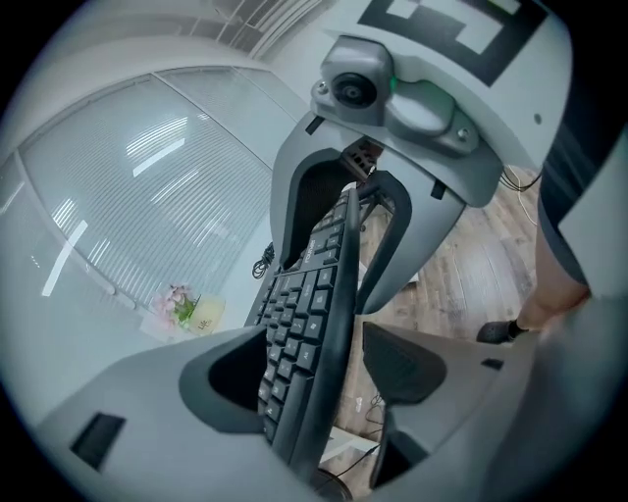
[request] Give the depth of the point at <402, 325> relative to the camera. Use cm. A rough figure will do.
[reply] Approximately 67 cm.
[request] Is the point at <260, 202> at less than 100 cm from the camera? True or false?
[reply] True
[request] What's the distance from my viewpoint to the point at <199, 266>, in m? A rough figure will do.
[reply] Looks like 0.53 m.
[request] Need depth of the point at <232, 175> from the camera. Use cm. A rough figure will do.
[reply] I'd estimate 71 cm.
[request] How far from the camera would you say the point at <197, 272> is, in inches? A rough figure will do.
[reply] Close to 20 in.
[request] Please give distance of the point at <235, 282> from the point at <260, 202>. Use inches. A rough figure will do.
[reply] About 21 in apart.
